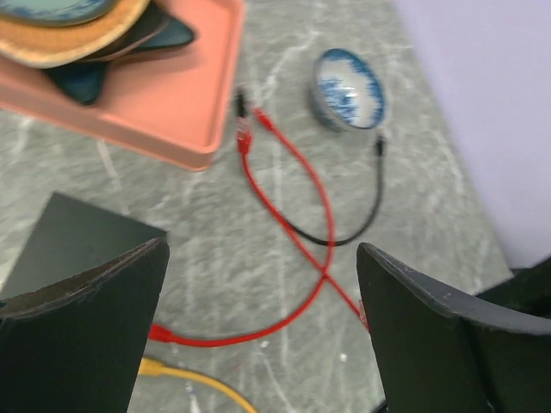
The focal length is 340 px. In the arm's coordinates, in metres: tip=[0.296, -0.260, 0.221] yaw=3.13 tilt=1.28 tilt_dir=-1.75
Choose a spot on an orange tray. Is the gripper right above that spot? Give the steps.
Orange tray: at (161, 107)
Spot straight below the gripper: (160, 292)
Gap right in the picture ~ -0.028 m
Gap up in the picture ~ 0.184 m
Picture right, in the arm's axes = (cos(yaw), sin(yaw)) = (cos(3.13), sin(3.13)) = (-1.000, 0.012)
Picture up, in the arm's axes = (-sin(yaw), cos(yaw)) = (-0.012, -1.000)
Move = gap right * picture right + gap up * picture up = -0.028 * (-1.000, 0.012) + 0.184 * (-0.012, -1.000) = (0.026, -0.184) m
Target = tip + move = (0.296, -0.260) + (0.026, -0.184) = (0.322, -0.444) m
Length of the move = sqrt(0.026**2 + (-0.184)**2) = 0.186 m
Lined up (within 0.02 m)? 0.186 >= 0.02, so no
